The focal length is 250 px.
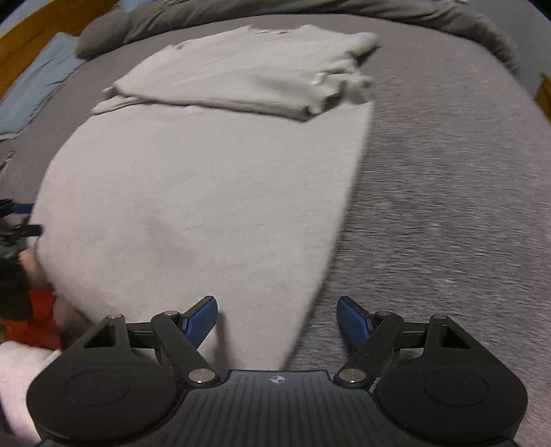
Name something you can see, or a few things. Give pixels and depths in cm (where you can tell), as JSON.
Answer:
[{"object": "headboard", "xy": [41, 31]}, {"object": "small neck tag", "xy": [271, 32], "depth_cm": 42.4}]

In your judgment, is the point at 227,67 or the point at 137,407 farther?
the point at 227,67

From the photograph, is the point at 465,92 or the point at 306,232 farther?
the point at 465,92

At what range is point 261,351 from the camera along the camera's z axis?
14.5 cm

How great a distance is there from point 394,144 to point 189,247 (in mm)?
199

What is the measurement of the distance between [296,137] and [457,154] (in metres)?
0.158

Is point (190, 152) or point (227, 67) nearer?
point (190, 152)

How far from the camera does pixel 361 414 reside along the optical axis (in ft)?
0.141

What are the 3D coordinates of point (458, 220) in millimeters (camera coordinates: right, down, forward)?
(139, -16, 164)

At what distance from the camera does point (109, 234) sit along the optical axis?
8.18 inches

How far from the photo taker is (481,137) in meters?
0.200

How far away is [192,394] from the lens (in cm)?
4.9

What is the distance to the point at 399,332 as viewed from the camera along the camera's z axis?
0.263 feet

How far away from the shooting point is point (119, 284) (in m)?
0.180

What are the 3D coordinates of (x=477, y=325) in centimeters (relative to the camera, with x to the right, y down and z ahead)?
(13.2, 5.6, 12.6)

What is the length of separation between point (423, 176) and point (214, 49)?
1.544 ft

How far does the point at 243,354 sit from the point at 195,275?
0.065 metres

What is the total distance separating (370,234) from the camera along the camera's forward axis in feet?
0.567
